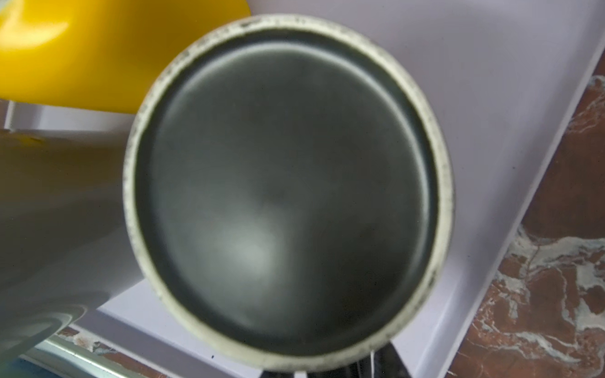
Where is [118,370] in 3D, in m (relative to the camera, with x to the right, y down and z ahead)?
(-0.117, 0.110, 0.216)

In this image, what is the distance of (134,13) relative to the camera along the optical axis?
87mm

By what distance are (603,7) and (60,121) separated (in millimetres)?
291

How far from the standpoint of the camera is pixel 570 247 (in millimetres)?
149

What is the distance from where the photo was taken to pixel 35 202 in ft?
0.350

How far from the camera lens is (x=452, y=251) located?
158 mm

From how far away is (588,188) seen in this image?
0.144 m

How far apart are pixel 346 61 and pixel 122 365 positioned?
23.4 cm

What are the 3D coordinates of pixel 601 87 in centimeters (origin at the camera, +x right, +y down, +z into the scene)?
(14.6, -4.6, 13.6)

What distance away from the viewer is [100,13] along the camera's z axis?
8.2 cm

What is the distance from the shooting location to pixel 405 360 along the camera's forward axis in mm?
171

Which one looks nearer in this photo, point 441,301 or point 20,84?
point 20,84

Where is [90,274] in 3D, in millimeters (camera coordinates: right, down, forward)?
(-80, 30, 127)

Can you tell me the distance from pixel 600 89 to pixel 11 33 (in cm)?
22.3

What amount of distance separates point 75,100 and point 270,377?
0.317 ft

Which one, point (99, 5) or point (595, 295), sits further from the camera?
point (595, 295)

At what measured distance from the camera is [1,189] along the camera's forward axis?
10.0 centimetres

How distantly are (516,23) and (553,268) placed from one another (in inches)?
4.69

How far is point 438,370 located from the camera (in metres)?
0.160

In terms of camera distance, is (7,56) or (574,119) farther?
(574,119)

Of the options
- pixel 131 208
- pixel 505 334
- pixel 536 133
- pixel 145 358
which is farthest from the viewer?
pixel 145 358

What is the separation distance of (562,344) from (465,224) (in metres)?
0.083

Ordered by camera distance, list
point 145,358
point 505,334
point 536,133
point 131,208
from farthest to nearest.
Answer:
1. point 145,358
2. point 505,334
3. point 536,133
4. point 131,208
